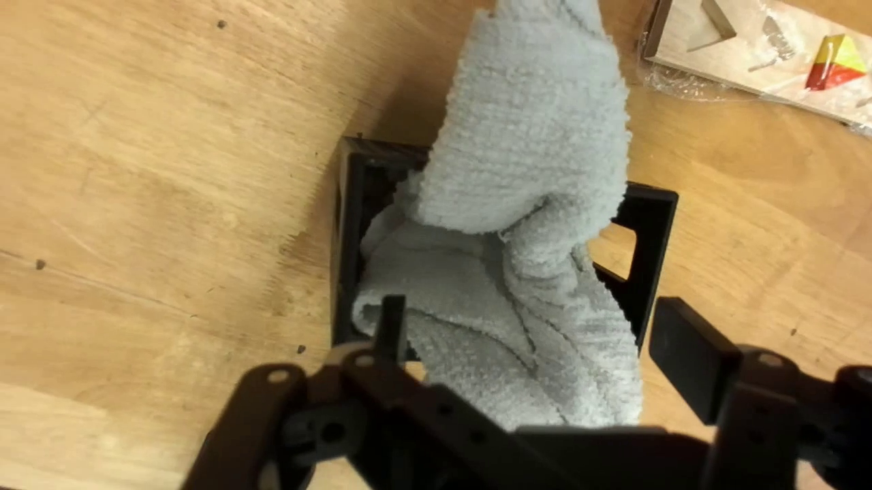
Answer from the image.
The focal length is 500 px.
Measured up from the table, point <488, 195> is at 13 cm.
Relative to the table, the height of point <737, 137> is 0 cm.
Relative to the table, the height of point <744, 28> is 2 cm.
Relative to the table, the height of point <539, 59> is 15 cm.
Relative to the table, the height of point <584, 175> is 14 cm.
